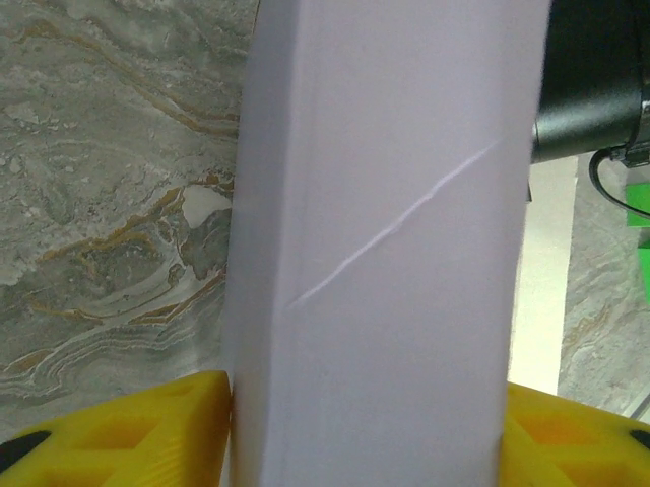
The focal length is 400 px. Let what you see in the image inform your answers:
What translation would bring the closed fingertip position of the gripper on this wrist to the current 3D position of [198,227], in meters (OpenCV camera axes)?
(-0.061, -0.042, 0.089)

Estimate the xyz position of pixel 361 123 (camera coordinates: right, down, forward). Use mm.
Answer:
(4, -16, 53)

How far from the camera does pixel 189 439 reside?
0.228 ft

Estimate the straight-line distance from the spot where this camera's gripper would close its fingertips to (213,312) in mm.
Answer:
108

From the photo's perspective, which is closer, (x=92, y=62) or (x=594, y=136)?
(x=594, y=136)

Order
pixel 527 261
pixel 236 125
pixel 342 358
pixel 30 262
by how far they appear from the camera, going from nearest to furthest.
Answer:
pixel 342 358
pixel 30 262
pixel 236 125
pixel 527 261

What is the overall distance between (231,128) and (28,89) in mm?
79

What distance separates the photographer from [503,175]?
2.20 inches

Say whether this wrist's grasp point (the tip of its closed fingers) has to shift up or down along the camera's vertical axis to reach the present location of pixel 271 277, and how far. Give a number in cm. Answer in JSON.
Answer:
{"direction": "up", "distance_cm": 3.1}

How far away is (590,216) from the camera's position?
0.28 metres

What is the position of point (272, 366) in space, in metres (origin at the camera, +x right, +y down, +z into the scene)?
(-0.008, 0.016, 0.052)

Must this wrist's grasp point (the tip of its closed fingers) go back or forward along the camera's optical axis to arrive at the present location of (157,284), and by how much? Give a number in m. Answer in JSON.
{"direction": "forward", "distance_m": 0.084}

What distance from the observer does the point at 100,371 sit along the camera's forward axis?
6.66 inches

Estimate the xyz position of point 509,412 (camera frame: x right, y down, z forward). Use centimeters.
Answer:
(3.1, 2.9, 6.9)

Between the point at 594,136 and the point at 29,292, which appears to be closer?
the point at 594,136

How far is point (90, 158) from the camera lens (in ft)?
0.54

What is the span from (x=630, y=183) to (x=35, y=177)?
0.37 m

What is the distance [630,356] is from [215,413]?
0.34 metres

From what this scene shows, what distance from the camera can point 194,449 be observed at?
72 mm

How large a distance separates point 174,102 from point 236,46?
40mm

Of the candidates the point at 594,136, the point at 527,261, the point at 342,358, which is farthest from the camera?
the point at 527,261

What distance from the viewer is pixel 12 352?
157 mm

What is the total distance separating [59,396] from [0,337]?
0.03m

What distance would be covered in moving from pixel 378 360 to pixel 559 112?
0.11m

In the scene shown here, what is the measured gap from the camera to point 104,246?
6.60 inches

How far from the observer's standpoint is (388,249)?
2.10 inches
